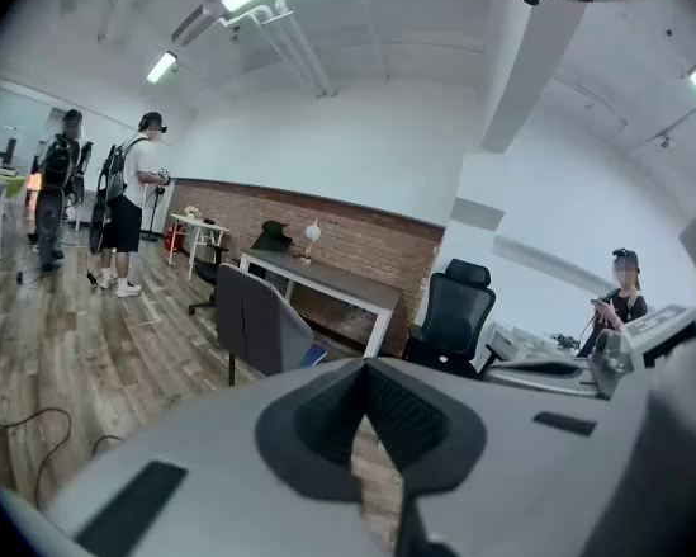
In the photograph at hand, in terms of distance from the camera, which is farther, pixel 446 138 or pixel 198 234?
pixel 198 234

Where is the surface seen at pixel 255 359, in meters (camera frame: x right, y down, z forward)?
(-0.345, 0.304, 0.655)

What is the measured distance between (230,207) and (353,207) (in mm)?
1919

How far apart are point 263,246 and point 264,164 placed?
1.111 meters

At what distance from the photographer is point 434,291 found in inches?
52.41

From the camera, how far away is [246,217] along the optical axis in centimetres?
235.4

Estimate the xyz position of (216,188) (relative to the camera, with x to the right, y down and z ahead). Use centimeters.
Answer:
(-217.3, -143.0, 260.2)

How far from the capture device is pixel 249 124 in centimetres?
218.9

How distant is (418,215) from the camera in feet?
5.005

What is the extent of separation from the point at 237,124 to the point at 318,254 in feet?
8.584

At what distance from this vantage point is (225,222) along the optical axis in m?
2.510

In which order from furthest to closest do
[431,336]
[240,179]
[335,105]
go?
1. [240,179]
2. [335,105]
3. [431,336]

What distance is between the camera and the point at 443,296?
1.306 meters

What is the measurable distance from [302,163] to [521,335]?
2574 mm

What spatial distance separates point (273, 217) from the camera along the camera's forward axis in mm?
2199

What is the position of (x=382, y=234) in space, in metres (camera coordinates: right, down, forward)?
(0.326, -0.426, 1.770)

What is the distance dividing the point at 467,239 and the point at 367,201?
94.4cm

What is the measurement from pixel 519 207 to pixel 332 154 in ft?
6.027

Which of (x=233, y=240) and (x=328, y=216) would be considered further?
(x=233, y=240)

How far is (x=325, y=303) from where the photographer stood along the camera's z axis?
6.595ft

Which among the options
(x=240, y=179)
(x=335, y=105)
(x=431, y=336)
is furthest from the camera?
(x=240, y=179)

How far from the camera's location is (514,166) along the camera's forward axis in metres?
1.106
